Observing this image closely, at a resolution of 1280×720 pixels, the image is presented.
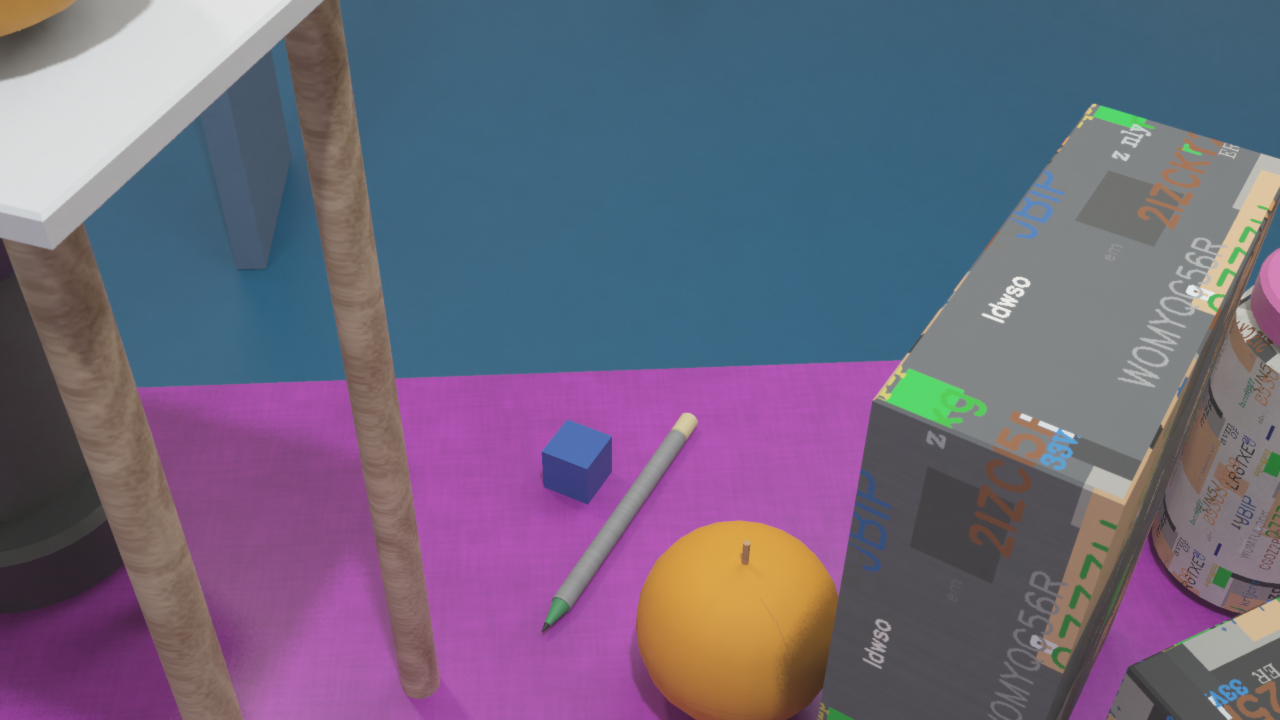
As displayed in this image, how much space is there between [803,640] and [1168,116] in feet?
5.920

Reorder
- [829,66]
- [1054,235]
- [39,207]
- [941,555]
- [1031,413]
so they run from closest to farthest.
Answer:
[39,207] → [1031,413] → [941,555] → [1054,235] → [829,66]

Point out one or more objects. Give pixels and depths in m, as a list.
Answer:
- pen (620, 519): 0.563 m

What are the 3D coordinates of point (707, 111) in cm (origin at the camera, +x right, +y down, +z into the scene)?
(10.1, -37.1, 203.9)

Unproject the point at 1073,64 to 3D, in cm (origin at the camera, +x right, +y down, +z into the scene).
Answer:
(68.5, -46.7, 215.5)

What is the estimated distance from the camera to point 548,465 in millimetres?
576

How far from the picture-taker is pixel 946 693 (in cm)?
36.2

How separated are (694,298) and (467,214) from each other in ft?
1.141

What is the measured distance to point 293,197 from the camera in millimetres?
1863

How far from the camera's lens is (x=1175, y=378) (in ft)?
1.053

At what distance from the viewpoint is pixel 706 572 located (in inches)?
18.42

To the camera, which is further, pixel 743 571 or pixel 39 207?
pixel 743 571

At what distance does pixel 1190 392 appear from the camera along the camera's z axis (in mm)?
362

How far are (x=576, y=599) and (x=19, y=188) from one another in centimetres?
33.4

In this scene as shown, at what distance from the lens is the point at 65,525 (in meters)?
0.522

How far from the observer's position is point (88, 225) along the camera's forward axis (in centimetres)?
181.1

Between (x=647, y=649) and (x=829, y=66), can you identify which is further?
(x=829, y=66)

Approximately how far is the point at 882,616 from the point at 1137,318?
10.0cm
